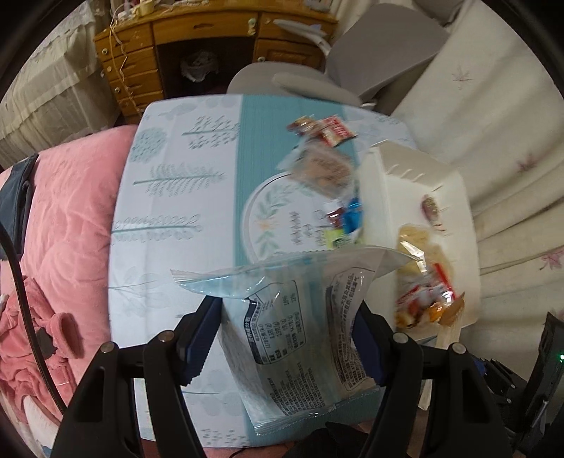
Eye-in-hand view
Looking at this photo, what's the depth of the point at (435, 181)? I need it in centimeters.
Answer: 39.4 cm
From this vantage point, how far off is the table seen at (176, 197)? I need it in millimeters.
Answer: 319 mm
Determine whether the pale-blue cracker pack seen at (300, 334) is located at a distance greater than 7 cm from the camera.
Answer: Yes
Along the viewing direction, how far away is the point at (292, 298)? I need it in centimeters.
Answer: 9.3 cm
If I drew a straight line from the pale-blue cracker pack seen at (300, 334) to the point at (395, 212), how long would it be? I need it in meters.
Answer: 0.371 m
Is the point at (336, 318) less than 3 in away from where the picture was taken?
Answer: No
